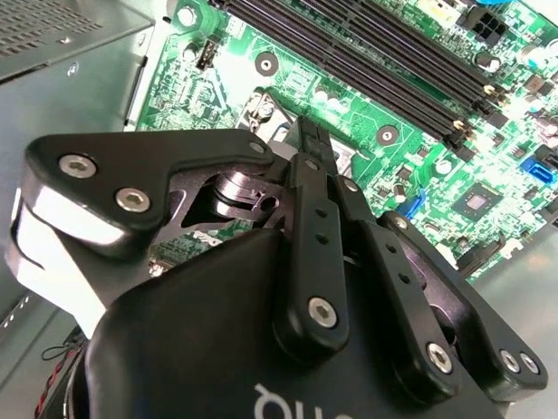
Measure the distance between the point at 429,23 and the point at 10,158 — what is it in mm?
177

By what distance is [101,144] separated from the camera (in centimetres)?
8.4

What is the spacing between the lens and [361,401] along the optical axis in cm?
6.7

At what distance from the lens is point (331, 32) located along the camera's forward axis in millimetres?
168

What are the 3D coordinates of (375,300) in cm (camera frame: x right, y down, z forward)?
(2.4, 2.3, 9.0)

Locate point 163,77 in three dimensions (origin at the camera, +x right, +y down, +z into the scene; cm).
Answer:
(-6.1, -7.0, 18.8)

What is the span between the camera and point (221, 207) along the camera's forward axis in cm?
12.5

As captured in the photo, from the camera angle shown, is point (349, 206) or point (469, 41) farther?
point (469, 41)

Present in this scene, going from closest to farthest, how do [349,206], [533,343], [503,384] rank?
1. [503,384]
2. [349,206]
3. [533,343]

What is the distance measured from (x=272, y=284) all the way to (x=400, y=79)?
0.14 m

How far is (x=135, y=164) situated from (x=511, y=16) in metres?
0.18

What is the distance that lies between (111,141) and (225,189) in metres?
0.04

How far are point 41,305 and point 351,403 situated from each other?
0.20 meters

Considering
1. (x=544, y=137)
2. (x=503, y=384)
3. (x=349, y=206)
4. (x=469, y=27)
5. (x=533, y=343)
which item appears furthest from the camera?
(x=533, y=343)

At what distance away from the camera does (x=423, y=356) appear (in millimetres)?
71

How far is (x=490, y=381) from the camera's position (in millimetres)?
88

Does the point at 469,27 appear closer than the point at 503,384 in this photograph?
No

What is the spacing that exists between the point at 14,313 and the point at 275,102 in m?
0.17

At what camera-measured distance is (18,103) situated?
0.10m

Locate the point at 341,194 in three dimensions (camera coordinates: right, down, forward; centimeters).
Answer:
(2.2, -0.5, 13.0)

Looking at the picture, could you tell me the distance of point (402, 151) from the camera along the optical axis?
20.2 cm

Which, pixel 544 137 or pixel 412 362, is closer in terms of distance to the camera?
pixel 412 362

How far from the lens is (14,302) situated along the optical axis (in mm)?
175
